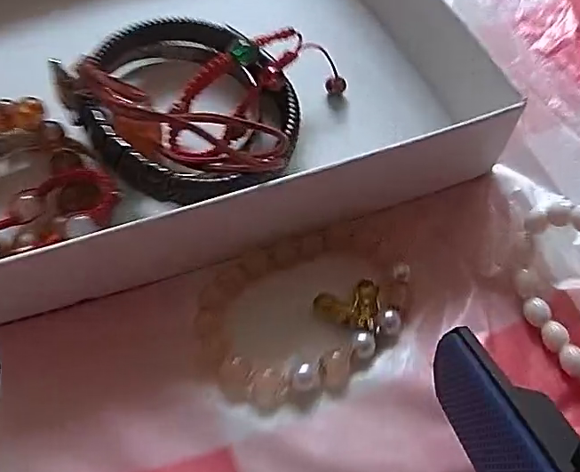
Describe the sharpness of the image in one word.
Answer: Blurry
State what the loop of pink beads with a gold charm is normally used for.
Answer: Wearing on the wrist as jewelry
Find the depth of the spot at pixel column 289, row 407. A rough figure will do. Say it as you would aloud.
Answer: Fourteen centimetres
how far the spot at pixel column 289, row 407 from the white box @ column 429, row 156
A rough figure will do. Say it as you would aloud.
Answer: Eight centimetres
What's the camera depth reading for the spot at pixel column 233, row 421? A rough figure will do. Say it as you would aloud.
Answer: Thirteen centimetres
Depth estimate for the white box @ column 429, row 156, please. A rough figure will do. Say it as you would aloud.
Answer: Fifteen centimetres
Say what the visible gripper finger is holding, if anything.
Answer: The visible gripper finger does not appear to be holding anything.
